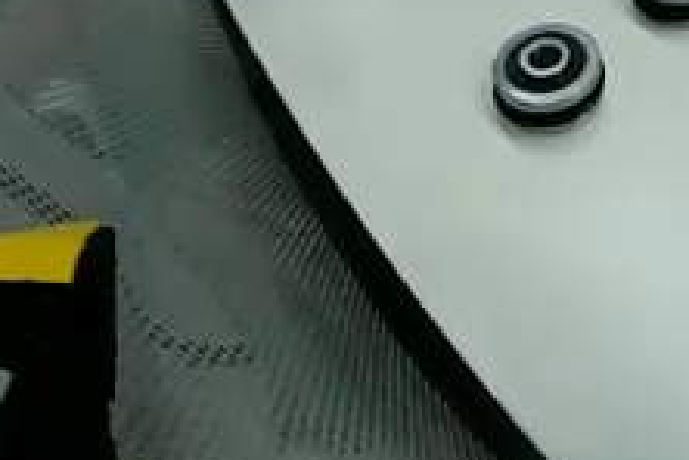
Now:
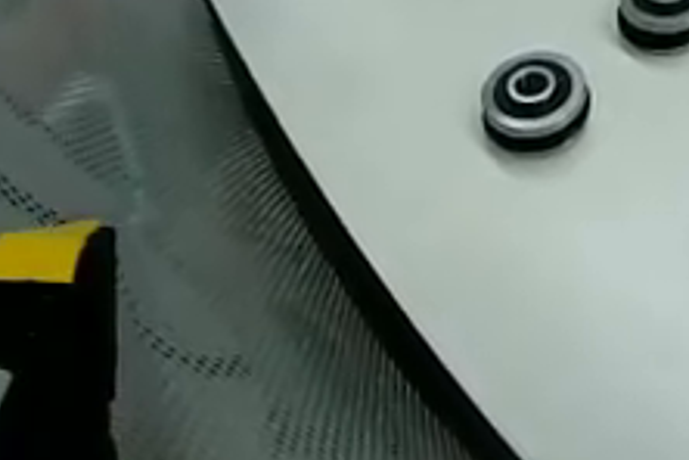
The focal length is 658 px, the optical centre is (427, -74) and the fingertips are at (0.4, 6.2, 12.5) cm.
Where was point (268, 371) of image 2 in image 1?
[272, 359]
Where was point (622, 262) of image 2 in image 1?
[637, 241]
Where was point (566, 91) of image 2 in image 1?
[580, 65]
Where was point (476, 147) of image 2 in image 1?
[487, 122]
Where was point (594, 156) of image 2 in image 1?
[607, 132]
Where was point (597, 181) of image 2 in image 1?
[610, 158]
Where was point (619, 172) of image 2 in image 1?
[632, 149]
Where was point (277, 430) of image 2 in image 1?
[282, 421]
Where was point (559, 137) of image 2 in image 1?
[573, 112]
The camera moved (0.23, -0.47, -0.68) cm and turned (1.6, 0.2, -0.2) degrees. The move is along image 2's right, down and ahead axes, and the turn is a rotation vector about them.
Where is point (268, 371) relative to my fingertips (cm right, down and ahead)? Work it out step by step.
In image 1: (272, 359)
Lens distortion: too large to triangulate
Depth by eye: about 17.5 cm
Right of the camera: about -5.2 cm
Down from the camera: about 14.5 cm
From the fingertips = (right, down, depth) - fingertips = (-5.2, 14.5, 17.5) - (0.4, 6.2, 12.5) = (-5.6, 8.3, 5.0) cm
Is that point where the fingertips would close? no
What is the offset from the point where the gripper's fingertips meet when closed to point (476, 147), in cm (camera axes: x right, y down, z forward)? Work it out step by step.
In image 1: (487, 122)
Lens distortion: small
Without the rotation = (487, 122) rotated by (-1.6, -0.2, 0.2) degrees = (484, 142)
Parallax in x = 484 - 476 = 8 px, too small to triangulate
Depth by eye: about 25.5 cm
Right of the camera: about 2.0 cm
Down from the camera: about 8.9 cm
From the fingertips = (right, down, depth) - fingertips = (2.0, 8.9, 25.5) - (0.4, 6.2, 12.5) = (1.6, 2.7, 13.0) cm
Is that point where the fingertips would close? no
